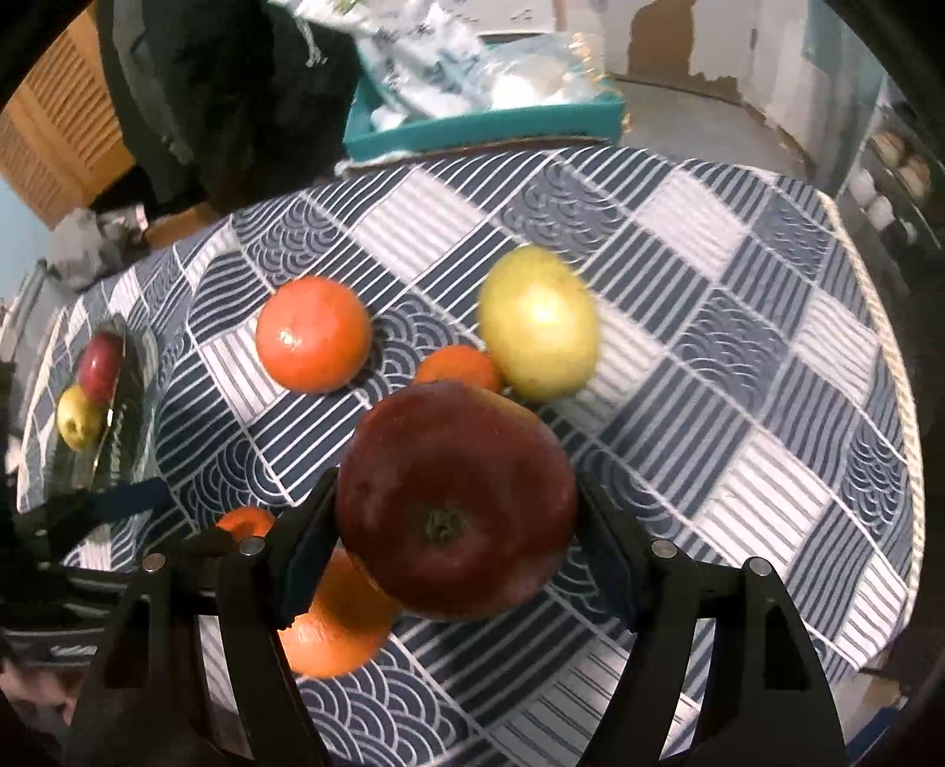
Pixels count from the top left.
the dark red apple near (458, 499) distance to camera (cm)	7.7
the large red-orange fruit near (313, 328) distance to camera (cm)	17.2
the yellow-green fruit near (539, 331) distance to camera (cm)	15.2
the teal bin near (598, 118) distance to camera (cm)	32.9
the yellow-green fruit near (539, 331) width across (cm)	5.3
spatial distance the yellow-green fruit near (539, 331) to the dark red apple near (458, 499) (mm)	95
